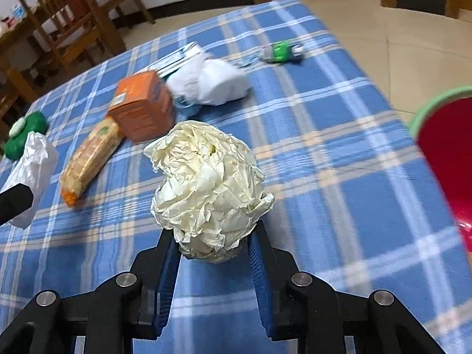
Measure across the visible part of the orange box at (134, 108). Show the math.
Actual span ≈ 5.8 cm
Edges: (111, 117), (170, 97)
Span in pixels = √((170 − 111)² + (117 − 97)²) = 62 px
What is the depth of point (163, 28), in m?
2.01
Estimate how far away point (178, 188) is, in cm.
10.1
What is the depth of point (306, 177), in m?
0.18
